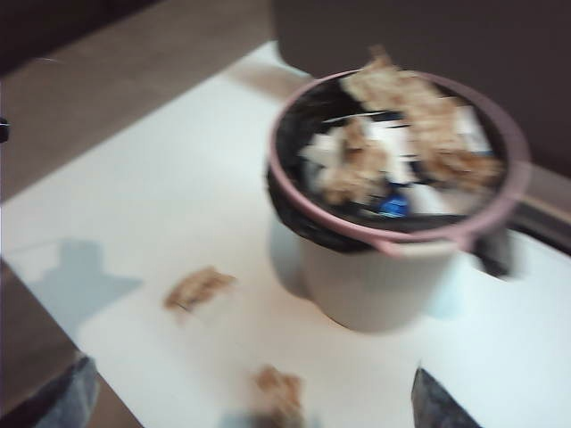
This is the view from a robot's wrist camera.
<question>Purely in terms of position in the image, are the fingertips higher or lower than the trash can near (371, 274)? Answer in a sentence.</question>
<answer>The fingertips are lower in the image.</answer>
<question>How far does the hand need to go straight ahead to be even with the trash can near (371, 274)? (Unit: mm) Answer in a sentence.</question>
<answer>The forward distance from the fingertips along the approach axis to the trash can near (371, 274) is 248 mm.</answer>
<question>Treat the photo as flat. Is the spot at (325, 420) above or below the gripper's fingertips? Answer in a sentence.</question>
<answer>In the photo, the spot at (325, 420) is below the gripper's fingertips.</answer>
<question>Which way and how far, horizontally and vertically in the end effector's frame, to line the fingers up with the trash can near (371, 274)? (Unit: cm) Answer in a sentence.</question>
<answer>The alignment correction needed for the trash can near (371, 274) in gripper coordinates is 8.3 cm right and 17.9 cm down.</answer>
